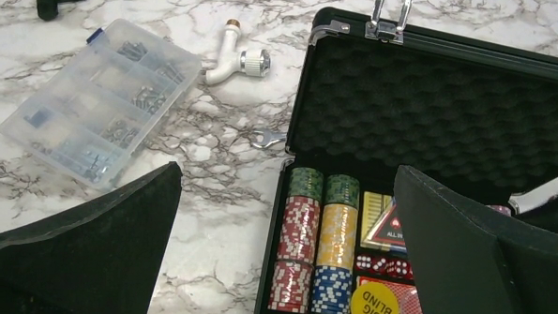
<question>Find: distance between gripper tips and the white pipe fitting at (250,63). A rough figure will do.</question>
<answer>Approximately 15 inches.</answer>
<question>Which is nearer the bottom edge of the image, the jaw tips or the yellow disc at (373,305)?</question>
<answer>The yellow disc at (373,305) is closer to the bottom edge than the jaw tips.</answer>
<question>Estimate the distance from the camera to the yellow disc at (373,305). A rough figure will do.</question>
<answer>The depth is 15 inches.</answer>
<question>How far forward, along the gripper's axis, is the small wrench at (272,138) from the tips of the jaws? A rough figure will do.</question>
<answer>That'd be 9 inches.</answer>
